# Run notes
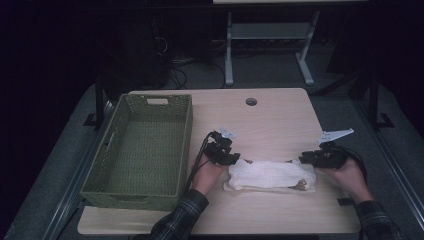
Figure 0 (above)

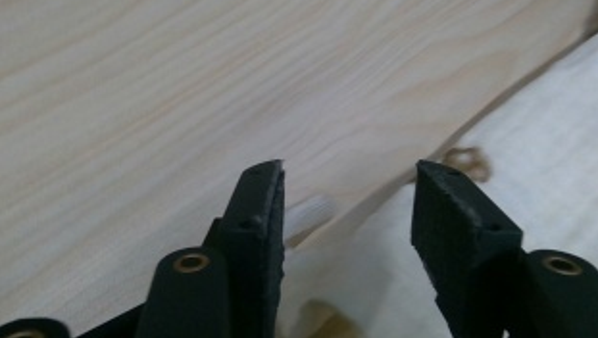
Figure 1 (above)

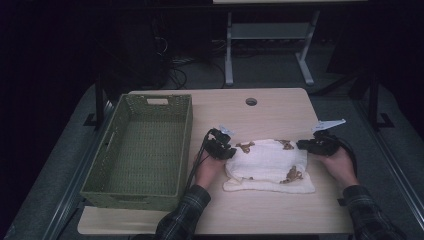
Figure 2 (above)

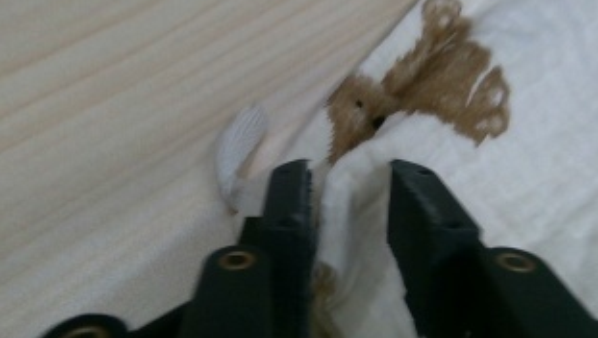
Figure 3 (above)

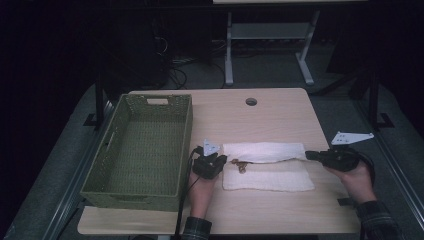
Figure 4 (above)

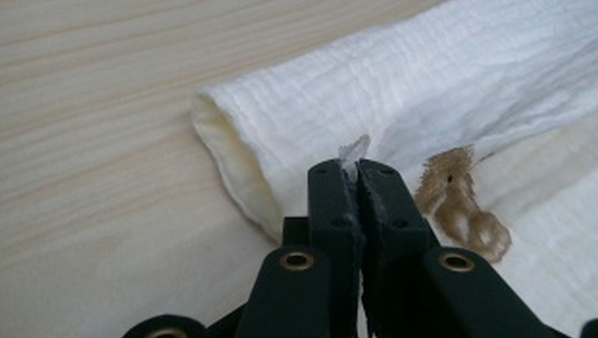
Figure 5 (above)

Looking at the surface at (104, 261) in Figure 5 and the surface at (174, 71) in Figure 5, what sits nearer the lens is the surface at (104, 261) in Figure 5.
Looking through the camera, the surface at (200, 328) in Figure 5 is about 6.1 centimetres away.
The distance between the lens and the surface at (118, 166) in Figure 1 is 15.8 centimetres.
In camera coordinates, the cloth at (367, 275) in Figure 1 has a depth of 14.1 centimetres.
